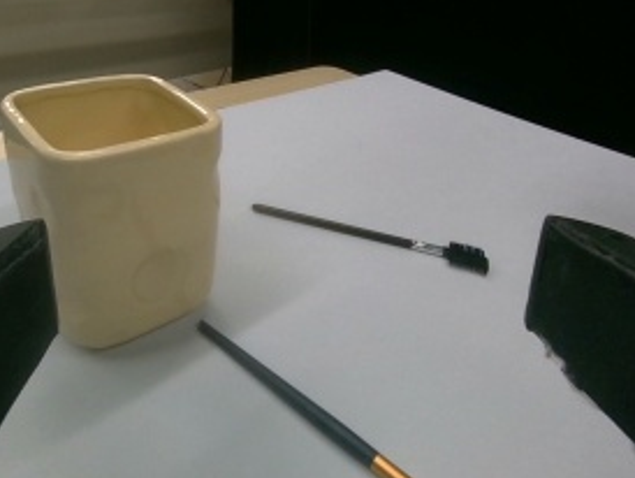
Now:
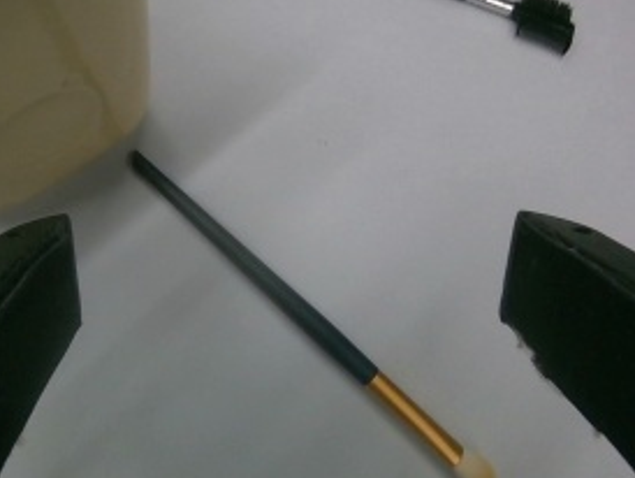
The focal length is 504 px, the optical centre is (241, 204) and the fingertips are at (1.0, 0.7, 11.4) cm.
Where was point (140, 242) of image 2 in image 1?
[201, 373]
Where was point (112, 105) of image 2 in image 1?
[186, 284]
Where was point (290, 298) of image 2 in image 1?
[309, 405]
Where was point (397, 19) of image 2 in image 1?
[368, 258]
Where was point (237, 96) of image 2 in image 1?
[268, 295]
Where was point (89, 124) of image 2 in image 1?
[167, 291]
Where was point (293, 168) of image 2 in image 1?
[308, 333]
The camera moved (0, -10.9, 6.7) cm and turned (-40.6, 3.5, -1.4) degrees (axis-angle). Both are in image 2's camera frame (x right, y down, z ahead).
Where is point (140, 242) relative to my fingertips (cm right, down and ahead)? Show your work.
Match in image 1: (201, 373)
Lens distortion: small
Corrected for the turn = (201, 373) rotated by (40.6, -3.5, 1.4) degrees = (168, -2)
Parallax in y = -2 - 242 = -244 px
Pixels from centre = -2 - 204 = -206 px
Depth = (focal length · move down - pixels from centre · move ahead) / parallax = (504 · (-10.9) - (-206) · 6.7) / (-244) = (-5493.6 - (-1380.2)) / (-244) = -4113.4 / (-244) = 16.9 cm
Right of the camera = (x - centre x) · depth / focal length = (140 - 241) · 16.9 / 504 = -3.4 cm
Down from the camera = (y - centre y) · depth / focal length = (242 - 204) · 16.9 / 504 = 1.3 cm
Offset = (right, down, depth) - fingertips = (-3.4, 1.3, 16.9) - (1.0, 0.7, 11.4) = (-4.4, 0.6, 5.5) cm
Is that point where the fingertips would close? no
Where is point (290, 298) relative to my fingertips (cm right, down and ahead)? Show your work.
Match in image 1: (309, 405)
Lens distortion: small
Corrected for the turn = (309, 405) rotated by (40.6, -3.5, 1.4) degrees = (275, 33)
Parallax in y = 33 - 298 = -265 px
Pixels from centre = 33 - 204 = -171 px
Depth = (focal length · move down - pixels from centre · move ahead) / parallax = (504 · (-10.9) - (-171) · 6.7) / (-265) = (-5493.6 - (-1145.7)) / (-265) = -4347.9 / (-265) = 16.4 cm
Right of the camera = (x - centre x) · depth / focal length = (290 - 241) · 16.4 / 504 = 1.6 cm
Down from the camera = (y - centre y) · depth / focal length = (298 - 204) · 16.4 / 504 = 3.1 cm
Offset = (right, down, depth) - fingertips = (1.6, 3.1, 16.4) - (1.0, 0.7, 11.4) = (0.6, 2.4, 5.0) cm
Is that point where the fingertips would close? no
